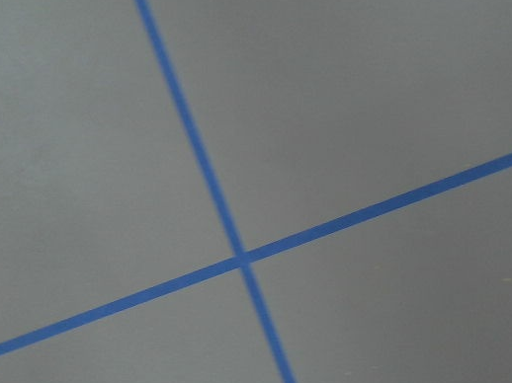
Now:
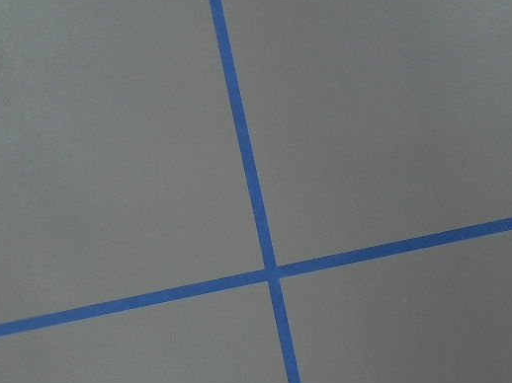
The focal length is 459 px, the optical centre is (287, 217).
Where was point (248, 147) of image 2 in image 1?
[199, 140]
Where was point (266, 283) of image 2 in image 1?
[238, 270]
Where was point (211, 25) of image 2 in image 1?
[143, 25]
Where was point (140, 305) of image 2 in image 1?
[124, 308]
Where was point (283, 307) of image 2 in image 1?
[257, 291]
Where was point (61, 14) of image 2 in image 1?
[2, 41]
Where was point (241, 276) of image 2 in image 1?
[213, 267]
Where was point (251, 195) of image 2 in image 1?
[210, 187]
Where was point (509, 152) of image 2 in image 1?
[461, 101]
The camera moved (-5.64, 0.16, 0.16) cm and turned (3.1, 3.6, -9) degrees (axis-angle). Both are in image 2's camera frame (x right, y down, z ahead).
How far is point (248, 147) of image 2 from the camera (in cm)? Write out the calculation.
In image 1: (199, 140)
Lens distortion: small
Corrected for the turn = (199, 140) rotated by (-3.1, -3.6, 9) degrees = (181, 149)
Parallax in x = 181 - 248 = -67 px
Pixels from centre = 181 - 287 = -106 px
Depth = (focal length * move right - pixels from centre * move ahead) / parallax = (459 * (-5.64) - (-106) * 0.16) / (-67) = (-2588.76 - (-16.96)) / (-67) = -2571.8 / (-67) = 38.4 cm
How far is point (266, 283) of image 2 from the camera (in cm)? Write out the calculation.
In image 1: (238, 270)
Lens distortion: small
Corrected for the turn = (238, 270) rotated by (-3.1, -3.6, 9) degrees = (198, 285)
Parallax in x = 198 - 266 = -68 px
Pixels from centre = 198 - 287 = -89 px
Depth = (focal length * move right - pixels from centre * move ahead) / parallax = (459 * (-5.64) - (-89) * 0.16) / (-68) = (-2588.76 - (-14.24)) / (-68) = -2574.52 / (-68) = 37.9 cm
